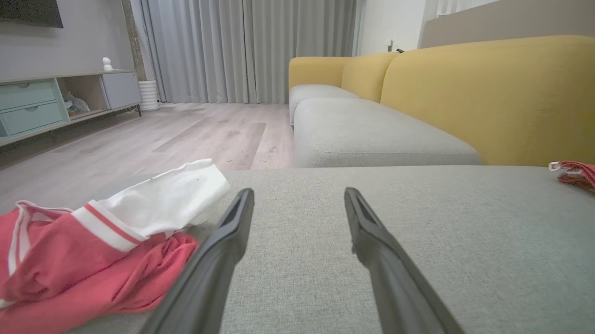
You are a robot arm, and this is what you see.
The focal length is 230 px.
Q: I'd like the distance from the camera to the spot at pixel x=157, y=107.
A: 291.0 centimeters.
Q: Estimate how far from the lens the spot at pixel x=546, y=165 is.
A: 61.0 centimeters.
Q: Does the spot at pixel x=314, y=76 lie farther from the camera than the spot at pixel x=490, y=163? Write 1 for yes and 0 for no.
A: 1
Q: What depth would a depth sensor at the camera report for the spot at pixel x=326, y=216?
A: 29.9 centimeters.
